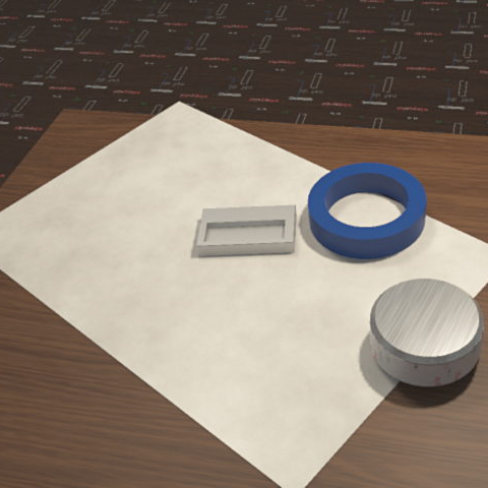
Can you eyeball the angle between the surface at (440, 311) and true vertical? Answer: 90 degrees
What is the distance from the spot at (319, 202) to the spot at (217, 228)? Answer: 0.10 m
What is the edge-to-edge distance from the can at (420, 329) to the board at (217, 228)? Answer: 0.11 m
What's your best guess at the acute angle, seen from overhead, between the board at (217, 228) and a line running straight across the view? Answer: 5 degrees
